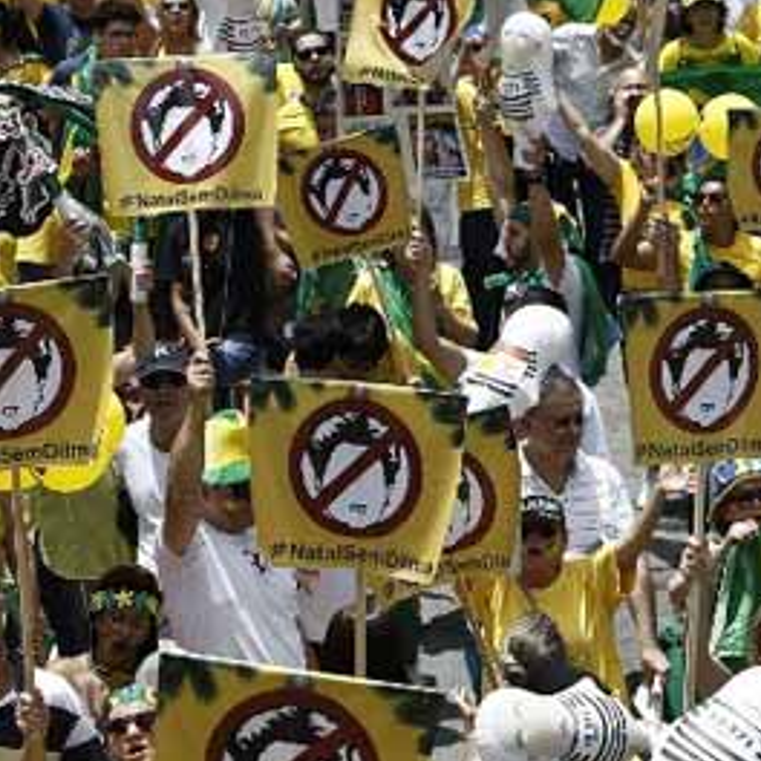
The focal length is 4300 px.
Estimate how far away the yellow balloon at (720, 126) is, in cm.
1498.4
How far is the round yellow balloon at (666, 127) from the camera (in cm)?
1493.8
